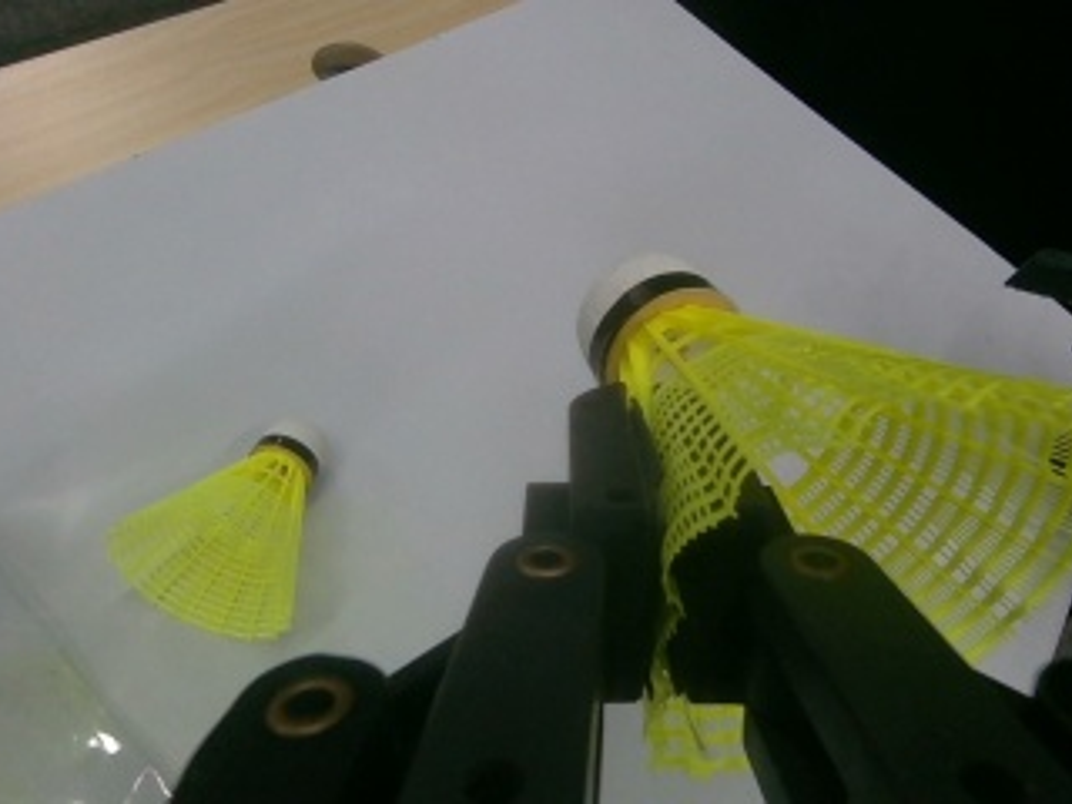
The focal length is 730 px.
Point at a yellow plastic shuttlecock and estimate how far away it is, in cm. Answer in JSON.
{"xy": [206, 544], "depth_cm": 26.6}
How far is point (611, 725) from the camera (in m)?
0.285
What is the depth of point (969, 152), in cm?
79.3
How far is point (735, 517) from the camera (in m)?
0.081
